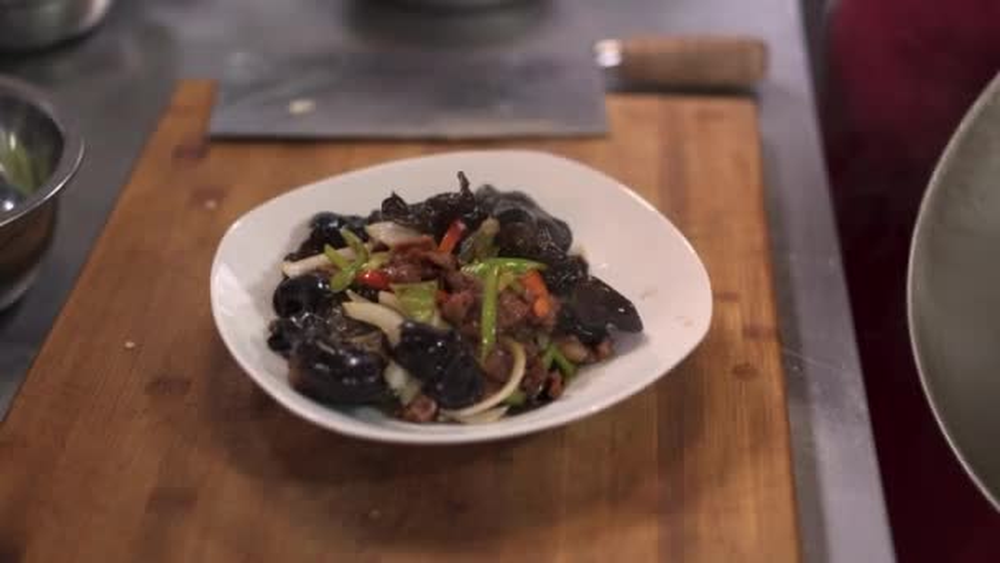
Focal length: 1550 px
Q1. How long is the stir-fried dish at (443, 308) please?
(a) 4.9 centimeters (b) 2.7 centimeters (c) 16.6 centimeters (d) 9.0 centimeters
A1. c

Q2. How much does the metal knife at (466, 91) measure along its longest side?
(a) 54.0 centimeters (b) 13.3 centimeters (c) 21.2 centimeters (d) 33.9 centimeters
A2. d

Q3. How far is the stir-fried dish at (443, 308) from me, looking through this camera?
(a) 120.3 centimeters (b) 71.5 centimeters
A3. b

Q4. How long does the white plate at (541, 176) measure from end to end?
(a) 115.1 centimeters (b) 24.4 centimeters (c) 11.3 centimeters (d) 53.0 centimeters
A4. b

